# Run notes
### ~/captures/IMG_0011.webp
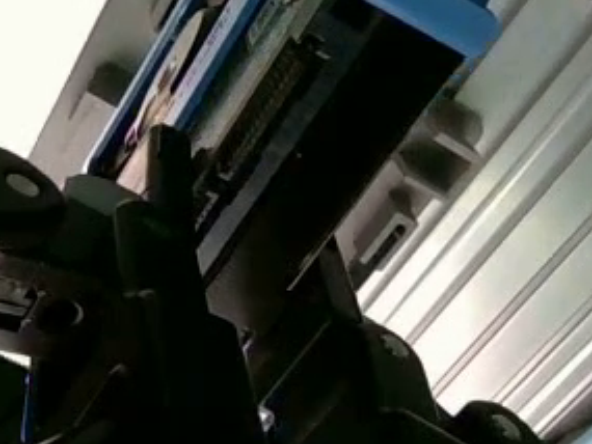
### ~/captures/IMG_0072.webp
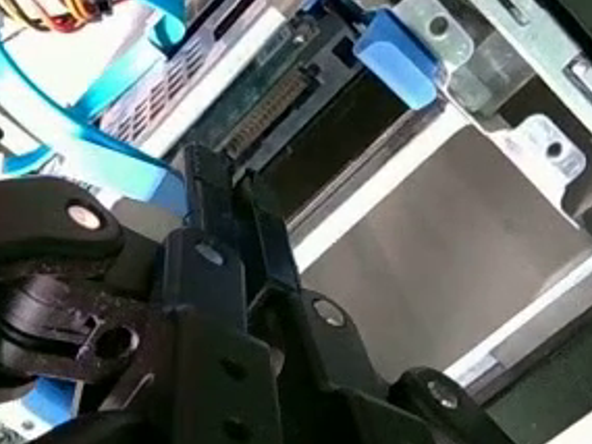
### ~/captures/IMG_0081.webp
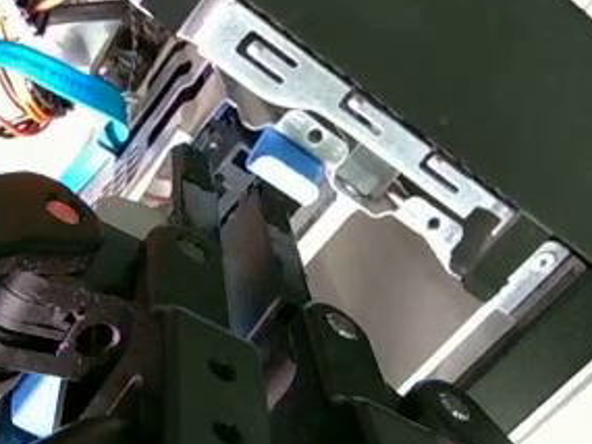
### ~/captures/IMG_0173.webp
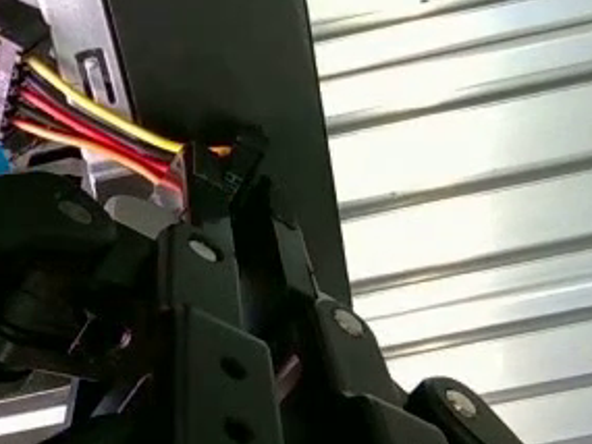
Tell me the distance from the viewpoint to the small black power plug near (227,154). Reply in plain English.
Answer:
The camera is separated from the small black power plug near (227,154) by 16 cm.
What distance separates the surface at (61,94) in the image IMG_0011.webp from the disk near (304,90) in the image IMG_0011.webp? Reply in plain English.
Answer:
distance from the surface at (61,94) in the image IMG_0011.webp to the disk near (304,90) in the image IMG_0011.webp is roughly 34 cm
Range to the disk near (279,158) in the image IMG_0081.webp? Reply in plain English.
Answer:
The distance between the lens and the disk near (279,158) in the image IMG_0081.webp is 18 cm.
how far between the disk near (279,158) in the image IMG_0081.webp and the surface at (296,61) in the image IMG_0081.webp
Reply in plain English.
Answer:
Measured point to point, the disk near (279,158) in the image IMG_0081.webp and the surface at (296,61) in the image IMG_0081.webp are 2 cm apart.
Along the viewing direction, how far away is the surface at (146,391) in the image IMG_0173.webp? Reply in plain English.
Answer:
The depth at the surface at (146,391) in the image IMG_0173.webp is 10 cm.
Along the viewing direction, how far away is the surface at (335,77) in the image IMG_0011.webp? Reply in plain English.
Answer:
The camera's distance to the surface at (335,77) in the image IMG_0011.webp comes out to 12 cm.
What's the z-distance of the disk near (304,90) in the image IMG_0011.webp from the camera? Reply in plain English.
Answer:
The image puts the disk near (304,90) in the image IMG_0011.webp at a depth of 12 cm.
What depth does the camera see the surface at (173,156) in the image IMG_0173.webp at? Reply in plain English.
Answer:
The z-distance from the camera to the surface at (173,156) in the image IMG_0173.webp is 15 cm.
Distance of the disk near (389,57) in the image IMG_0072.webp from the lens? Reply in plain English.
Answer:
In camera coordinates, the disk near (389,57) in the image IMG_0072.webp has a depth of 15 cm.
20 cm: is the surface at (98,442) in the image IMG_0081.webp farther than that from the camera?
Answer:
No.
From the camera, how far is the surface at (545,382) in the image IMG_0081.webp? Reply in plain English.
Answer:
The surface at (545,382) in the image IMG_0081.webp lies at roughly 20 cm from the camera.
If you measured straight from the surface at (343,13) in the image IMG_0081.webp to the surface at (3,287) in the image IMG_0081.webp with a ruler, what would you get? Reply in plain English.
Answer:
A string stretched from the surface at (343,13) in the image IMG_0081.webp to the surface at (3,287) in the image IMG_0081.webp would measure 8 cm.
